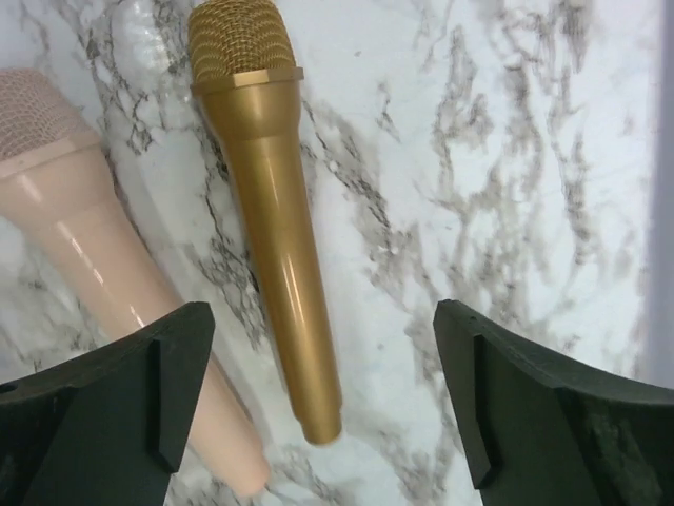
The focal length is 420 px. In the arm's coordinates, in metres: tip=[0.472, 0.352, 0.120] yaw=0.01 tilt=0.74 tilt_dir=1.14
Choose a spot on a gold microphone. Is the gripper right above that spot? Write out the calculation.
Gold microphone: at (270, 212)
Going straight down, the gripper lands at: (285, 273)
Gap right in the picture ~ -0.007 m
Gap up in the picture ~ 0.030 m
Picture right, in the arm's axes = (cos(yaw), sin(yaw)) = (cos(0.01), sin(0.01)) = (1.000, 0.010)
Picture up, in the arm's axes = (-sin(yaw), cos(yaw)) = (-0.010, 1.000)
Move = gap right * picture right + gap up * picture up = -0.007 * (1.000, 0.010) + 0.030 * (-0.010, 1.000) = (-0.007, 0.030) m
Goal = tip + move = (0.472, 0.352) + (-0.007, 0.030) = (0.465, 0.382) m
Distance to move = sqrt((-0.007)**2 + 0.030**2) = 0.031 m
Lined up (within 0.02 m)? 0.031 >= 0.02, so no
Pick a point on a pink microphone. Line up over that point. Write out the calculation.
Pink microphone: at (94, 253)
Going straight down, the gripper lands at: (285, 273)
Gap right in the picture ~ -0.080 m
Gap up in the picture ~ 0.017 m
Picture right, in the arm's axes = (cos(yaw), sin(yaw)) = (cos(0.01), sin(0.01)) = (1.000, 0.010)
Picture up, in the arm's axes = (-sin(yaw), cos(yaw)) = (-0.010, 1.000)
Move = gap right * picture right + gap up * picture up = -0.080 * (1.000, 0.010) + 0.017 * (-0.010, 1.000) = (-0.080, 0.016) m
Goal = tip + move = (0.472, 0.352) + (-0.080, 0.016) = (0.392, 0.368) m
Distance to move = sqrt((-0.080)**2 + 0.016**2) = 0.082 m
Lined up already (within 0.02 m)? 0.082 >= 0.02, so no
